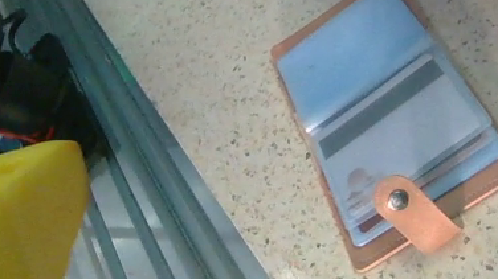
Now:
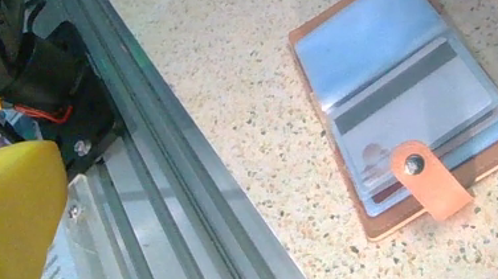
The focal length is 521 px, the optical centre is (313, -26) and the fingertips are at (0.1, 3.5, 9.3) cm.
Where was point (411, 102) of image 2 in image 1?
[397, 124]
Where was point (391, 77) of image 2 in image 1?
[376, 97]
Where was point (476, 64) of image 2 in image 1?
[463, 83]
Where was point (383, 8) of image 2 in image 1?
[367, 22]
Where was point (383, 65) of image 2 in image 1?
[368, 84]
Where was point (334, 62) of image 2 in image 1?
[317, 80]
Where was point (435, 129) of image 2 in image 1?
[423, 153]
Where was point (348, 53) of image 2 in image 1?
[332, 70]
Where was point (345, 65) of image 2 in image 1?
[328, 83]
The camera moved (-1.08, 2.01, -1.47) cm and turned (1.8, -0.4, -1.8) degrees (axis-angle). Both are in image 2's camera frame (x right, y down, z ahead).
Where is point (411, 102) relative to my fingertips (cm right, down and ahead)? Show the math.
In image 1: (397, 124)
Lens distortion: small
With the camera's turn undone = (397, 124) rotated by (-1.8, 0.4, 1.8) degrees = (397, 145)
Parallax in y = 145 - 102 = 43 px
Pixels from centre = 145 - (-26) = 171 px
Depth = (focal length * move down - pixels from centre * move ahead) / parallax = (521 * 2.01 - 171 * (-1.47)) / 43 = (1047.21 - (-251.37)) / 43 = 1298.58 / 43 = 30.2 cm
Right of the camera = (x - centre x) * depth / focal length = (411 - 313) * 30.2 / 521 = 5.7 cm
Down from the camera = (y - centre y) * depth / focal length = (102 - (-26)) * 30.2 / 521 = 7.4 cm
From the fingertips = (right, down, depth) - fingertips = (5.7, 7.4, 30.2) - (0.1, 3.5, 9.3) = (5.6, 3.9, 20.9) cm
Is that point where the fingertips would close? no
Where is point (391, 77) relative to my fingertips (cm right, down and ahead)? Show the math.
In image 1: (376, 97)
Lens distortion: small
With the camera's turn undone = (376, 97) rotated by (-1.8, 0.4, 1.8) degrees = (376, 117)
Parallax in y = 117 - 77 = 40 px
Pixels from centre = 117 - (-26) = 143 px
Depth = (focal length * move down - pixels from centre * move ahead) / parallax = (521 * 2.01 - 143 * (-1.47)) / 40 = (1047.21 - (-210.21)) / 40 = 1257.42 / 40 = 31.4 cm
Right of the camera = (x - centre x) * depth / focal length = (391 - 313) * 31.4 / 521 = 4.7 cm
Down from the camera = (y - centre y) * depth / focal length = (77 - (-26)) * 31.4 / 521 = 6.2 cm
From the fingertips = (right, down, depth) - fingertips = (4.7, 6.2, 31.4) - (0.1, 3.5, 9.3) = (4.6, 2.7, 22.1) cm
Is that point where the fingertips would close? no
